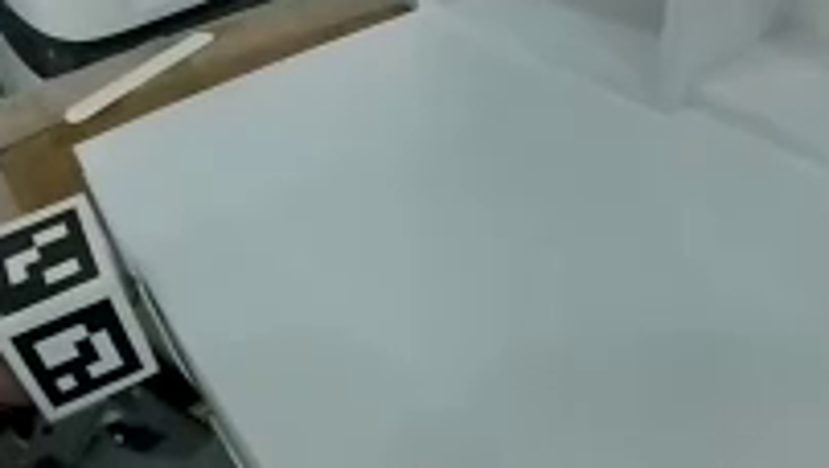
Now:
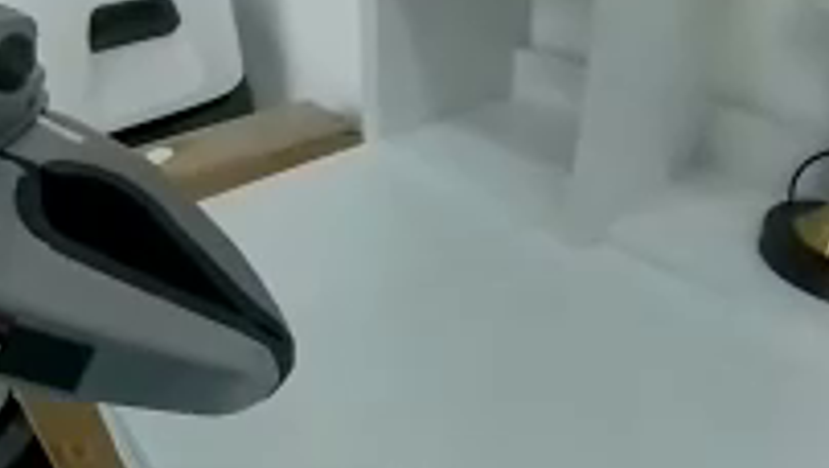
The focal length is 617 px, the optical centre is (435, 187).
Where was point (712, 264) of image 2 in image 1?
[814, 130]
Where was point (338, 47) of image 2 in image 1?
out of view
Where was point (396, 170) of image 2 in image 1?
[455, 36]
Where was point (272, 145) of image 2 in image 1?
[318, 21]
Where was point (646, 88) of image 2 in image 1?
out of view
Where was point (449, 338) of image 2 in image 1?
[525, 209]
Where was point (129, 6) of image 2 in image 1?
out of view
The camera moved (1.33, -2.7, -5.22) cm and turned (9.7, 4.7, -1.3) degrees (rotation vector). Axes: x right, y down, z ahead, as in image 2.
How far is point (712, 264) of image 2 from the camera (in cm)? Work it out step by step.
Same point in image 1: (814, 130)
Lens distortion: too large to triangulate
Estimated depth ≈ 47.8 cm
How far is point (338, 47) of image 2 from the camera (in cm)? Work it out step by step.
Same point in image 1: out of view, so can't triangulate
Estimated depth ≈ 111.3 cm
